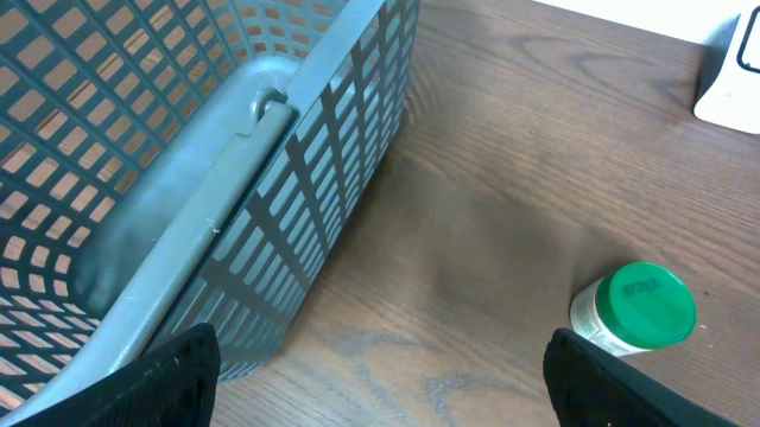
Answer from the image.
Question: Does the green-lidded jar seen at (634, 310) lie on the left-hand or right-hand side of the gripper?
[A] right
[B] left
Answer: [A]

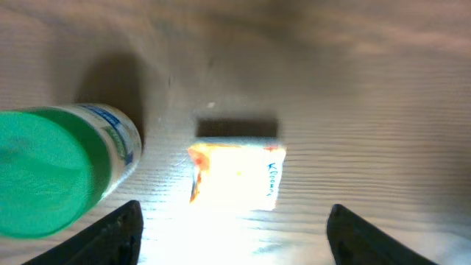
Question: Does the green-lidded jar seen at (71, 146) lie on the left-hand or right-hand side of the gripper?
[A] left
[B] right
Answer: [A]

